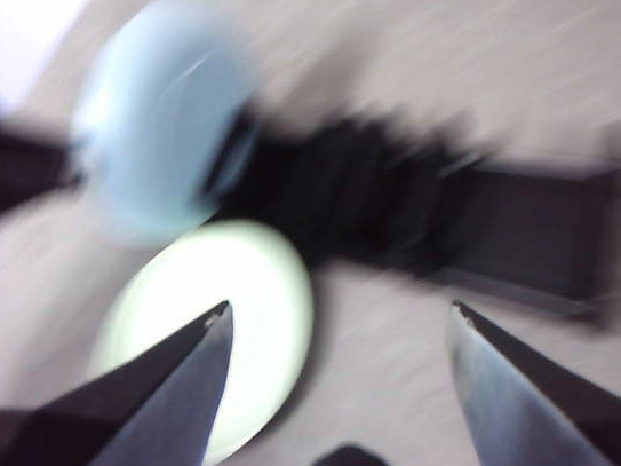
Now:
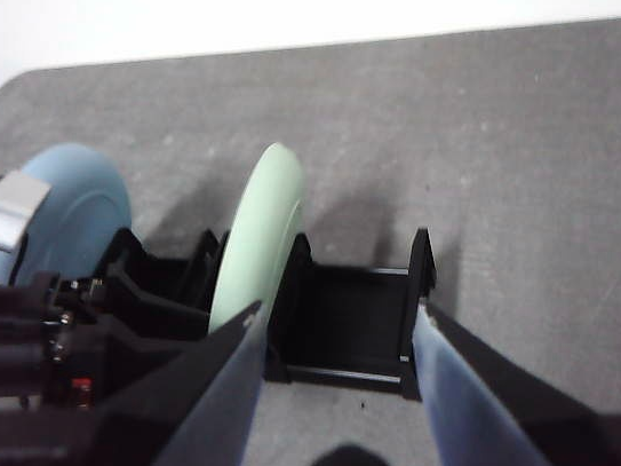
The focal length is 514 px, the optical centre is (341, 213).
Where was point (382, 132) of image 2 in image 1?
out of view
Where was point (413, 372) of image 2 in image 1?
[617, 304]
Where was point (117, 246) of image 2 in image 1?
[249, 116]
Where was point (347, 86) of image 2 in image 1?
out of view
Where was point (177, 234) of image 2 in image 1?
[317, 96]
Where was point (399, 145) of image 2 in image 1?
out of view
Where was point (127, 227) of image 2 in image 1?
[259, 93]
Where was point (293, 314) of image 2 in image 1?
[449, 207]
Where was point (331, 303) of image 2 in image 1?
[497, 197]
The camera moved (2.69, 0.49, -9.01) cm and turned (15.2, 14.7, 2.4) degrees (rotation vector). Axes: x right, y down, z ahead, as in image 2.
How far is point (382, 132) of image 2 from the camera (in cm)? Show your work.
Match in image 1: out of view, so can't triangulate
Depth by eye ≈ 62.8 cm
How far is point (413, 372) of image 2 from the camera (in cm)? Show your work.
Match in image 1: (617, 304)
Lens distortion: small
With the camera's turn undone = (617, 304) rotated by (-15.2, -14.7, -2.4) degrees = (485, 429)
Shift in x = 485 - 413 = 72 px
Pixels from centre = 485 - 341 = 144 px
Depth = (focal length · move right - pixels from centre · move ahead) / shift = (514 · 2.69 - 144 · (-9.01)) / 72 = (1382.66 - (-1297.44)) / 72 = 2680.1 / 72 = 37.2 cm
